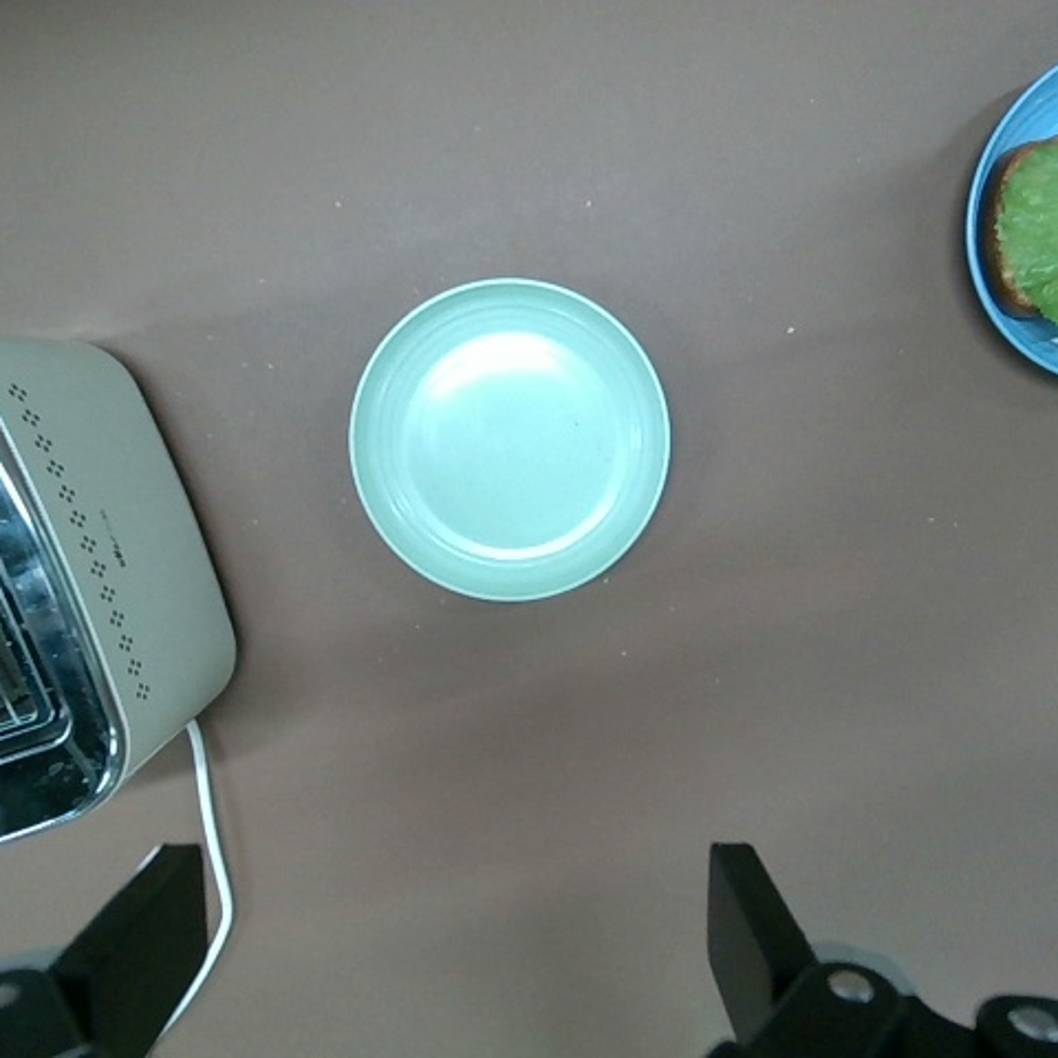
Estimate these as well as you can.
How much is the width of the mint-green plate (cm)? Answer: 19.8 centimetres.
